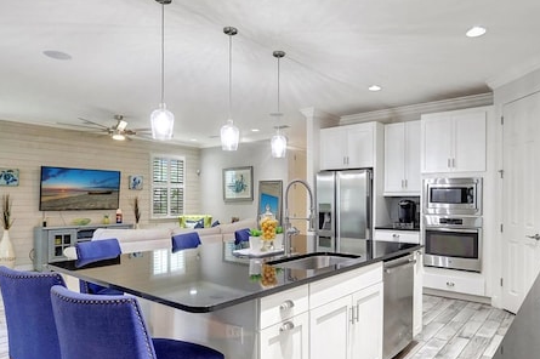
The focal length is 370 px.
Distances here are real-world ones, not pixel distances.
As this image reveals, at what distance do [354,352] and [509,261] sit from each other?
2.60 metres

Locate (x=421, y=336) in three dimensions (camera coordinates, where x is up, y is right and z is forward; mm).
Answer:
(-1425, 1377, 3172)

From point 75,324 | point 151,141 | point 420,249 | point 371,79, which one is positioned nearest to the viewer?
point 75,324

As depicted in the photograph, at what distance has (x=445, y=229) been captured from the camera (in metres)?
4.40

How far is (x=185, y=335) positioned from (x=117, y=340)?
722 millimetres

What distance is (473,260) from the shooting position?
4.13 meters

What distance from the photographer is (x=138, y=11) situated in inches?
114

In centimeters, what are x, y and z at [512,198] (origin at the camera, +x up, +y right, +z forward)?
(-20, 259, 373)

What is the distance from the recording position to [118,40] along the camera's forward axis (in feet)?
11.2

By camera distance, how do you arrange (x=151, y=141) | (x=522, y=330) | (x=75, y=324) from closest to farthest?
(x=522, y=330) → (x=75, y=324) → (x=151, y=141)

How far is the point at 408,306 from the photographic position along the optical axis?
9.26 feet

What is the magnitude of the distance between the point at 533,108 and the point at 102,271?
3.97 metres

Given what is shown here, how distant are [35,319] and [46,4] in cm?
222

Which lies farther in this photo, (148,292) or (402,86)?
(402,86)

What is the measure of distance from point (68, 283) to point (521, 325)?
2958 mm

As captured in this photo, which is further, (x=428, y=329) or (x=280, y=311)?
(x=428, y=329)

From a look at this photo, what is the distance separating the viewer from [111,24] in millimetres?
3130

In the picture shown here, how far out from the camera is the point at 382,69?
386 centimetres

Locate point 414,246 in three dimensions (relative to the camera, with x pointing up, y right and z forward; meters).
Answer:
(-0.54, 1.17, 2.88)

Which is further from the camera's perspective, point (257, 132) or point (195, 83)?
point (257, 132)

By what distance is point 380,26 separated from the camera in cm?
291

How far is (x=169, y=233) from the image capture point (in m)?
4.93

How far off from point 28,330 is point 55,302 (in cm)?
48
